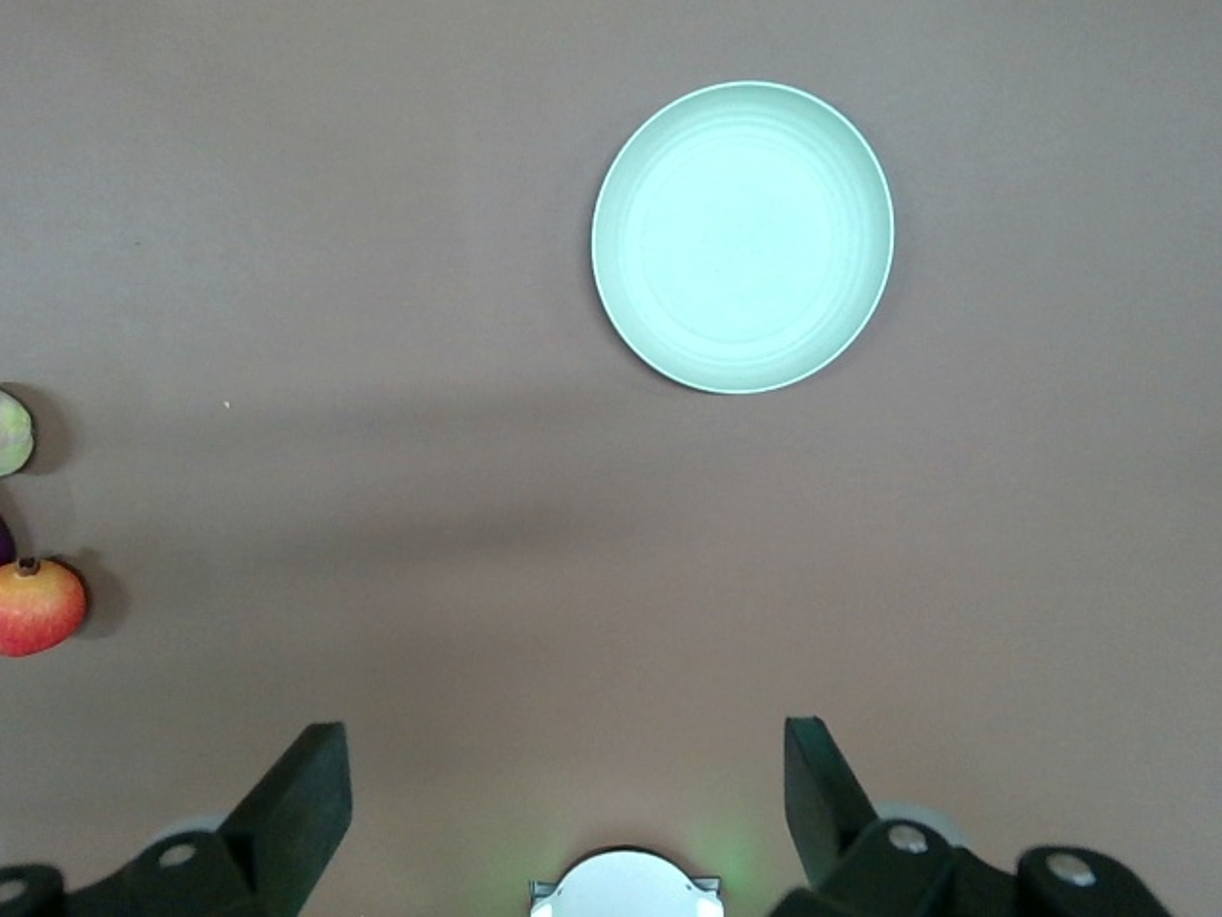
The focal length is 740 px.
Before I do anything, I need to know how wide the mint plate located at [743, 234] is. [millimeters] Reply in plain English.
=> In reality, the mint plate located at [743, 234] is 227 millimetres wide.
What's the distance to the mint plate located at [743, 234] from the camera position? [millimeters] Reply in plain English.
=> The distance between the lens and the mint plate located at [743, 234] is 565 millimetres.
